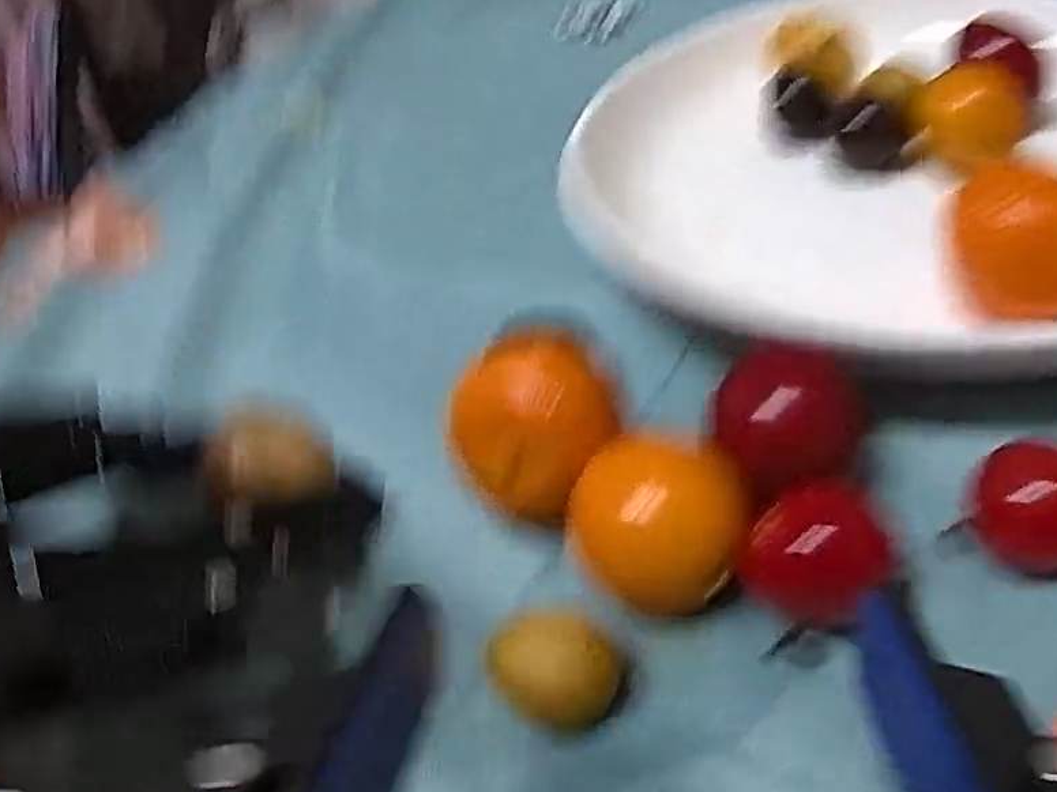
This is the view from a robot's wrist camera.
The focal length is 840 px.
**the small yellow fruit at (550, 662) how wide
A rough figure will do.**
approximately 3 centimetres

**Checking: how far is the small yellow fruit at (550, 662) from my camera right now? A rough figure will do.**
approximately 16 centimetres

